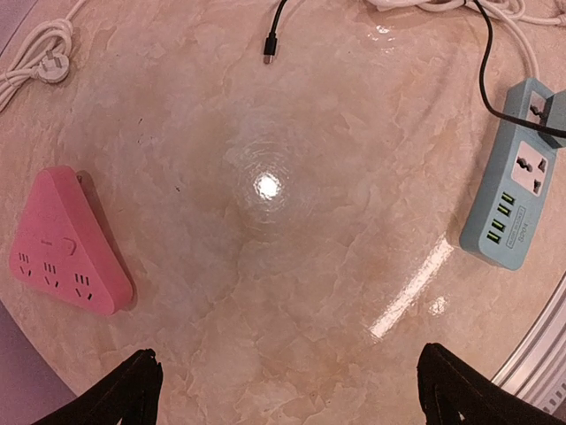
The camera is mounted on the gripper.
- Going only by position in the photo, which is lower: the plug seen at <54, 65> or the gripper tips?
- In the photo, the gripper tips appear lower than the plug seen at <54, 65>.
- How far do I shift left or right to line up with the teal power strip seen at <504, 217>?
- Best guess: 16.0 centimetres to the right.
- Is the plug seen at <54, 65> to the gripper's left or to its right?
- Going by the photo, left.
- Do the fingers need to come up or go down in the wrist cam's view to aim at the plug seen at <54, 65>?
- Up from the camera's view.
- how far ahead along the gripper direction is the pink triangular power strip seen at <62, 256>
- Estimated 11.5 centimetres.
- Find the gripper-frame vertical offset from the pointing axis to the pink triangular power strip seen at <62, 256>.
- Move the gripper 4.0 centimetres down.
